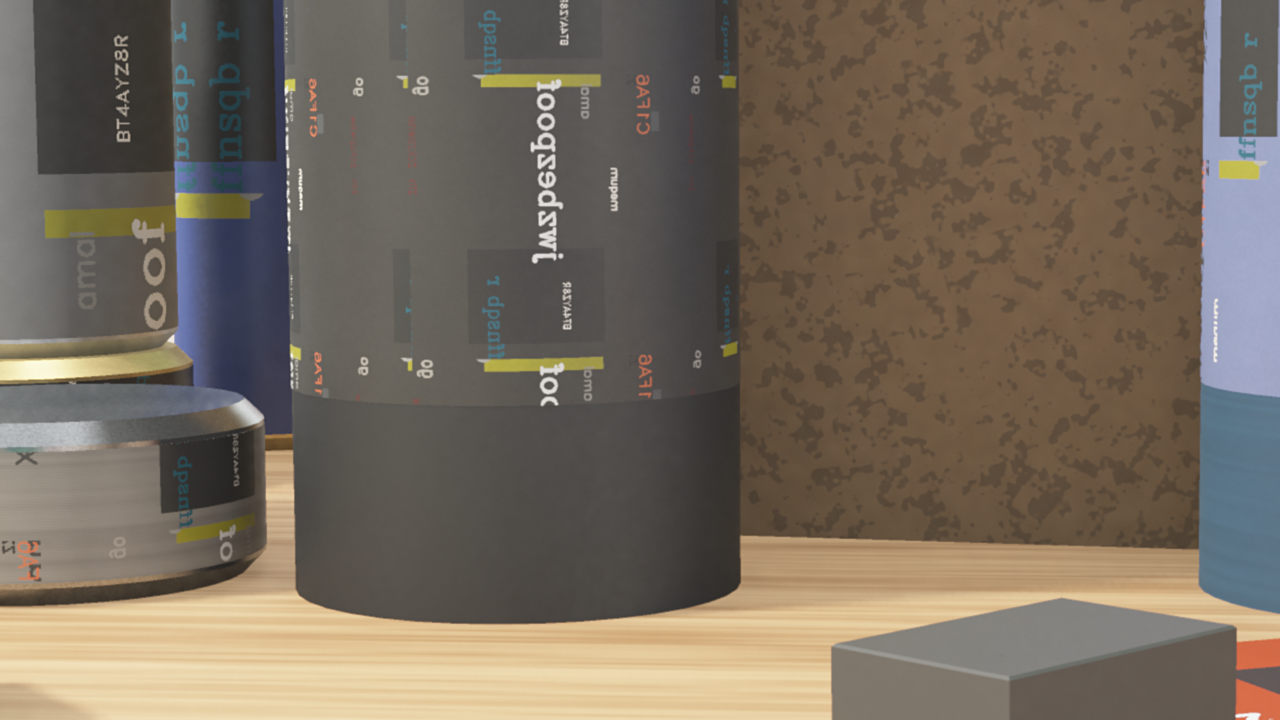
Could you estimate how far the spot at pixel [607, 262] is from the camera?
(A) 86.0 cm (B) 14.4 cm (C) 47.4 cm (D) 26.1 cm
C
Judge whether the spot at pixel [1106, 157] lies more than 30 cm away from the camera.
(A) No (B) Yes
B
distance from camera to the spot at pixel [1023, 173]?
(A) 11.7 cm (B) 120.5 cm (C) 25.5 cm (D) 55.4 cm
D
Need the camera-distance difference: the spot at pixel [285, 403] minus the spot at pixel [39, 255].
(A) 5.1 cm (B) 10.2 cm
B
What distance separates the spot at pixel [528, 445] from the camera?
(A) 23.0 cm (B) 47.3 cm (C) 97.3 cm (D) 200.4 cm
B
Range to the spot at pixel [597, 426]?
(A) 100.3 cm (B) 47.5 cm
B
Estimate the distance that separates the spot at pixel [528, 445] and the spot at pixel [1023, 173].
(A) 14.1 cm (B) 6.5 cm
A
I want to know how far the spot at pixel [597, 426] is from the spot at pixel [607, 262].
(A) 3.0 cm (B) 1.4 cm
A
